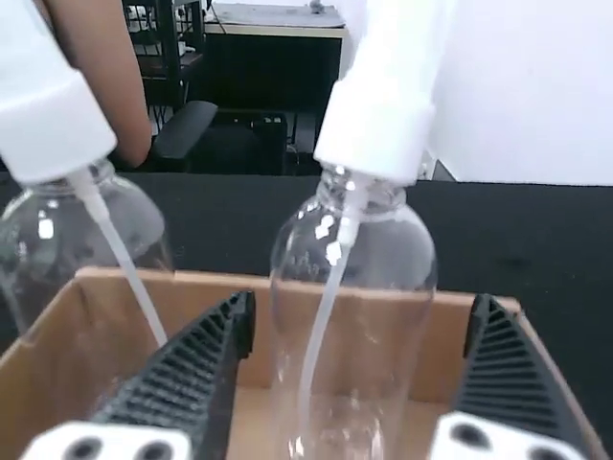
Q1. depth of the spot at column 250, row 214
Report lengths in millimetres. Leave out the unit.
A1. 297

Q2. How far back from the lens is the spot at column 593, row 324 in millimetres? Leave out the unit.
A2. 209

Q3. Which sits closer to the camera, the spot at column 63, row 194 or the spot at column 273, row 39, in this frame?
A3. spot at column 63, row 194

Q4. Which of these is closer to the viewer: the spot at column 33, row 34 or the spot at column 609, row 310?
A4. spot at column 33, row 34

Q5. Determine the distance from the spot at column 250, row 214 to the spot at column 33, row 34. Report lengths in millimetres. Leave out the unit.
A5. 212

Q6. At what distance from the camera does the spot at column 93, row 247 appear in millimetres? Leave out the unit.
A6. 108

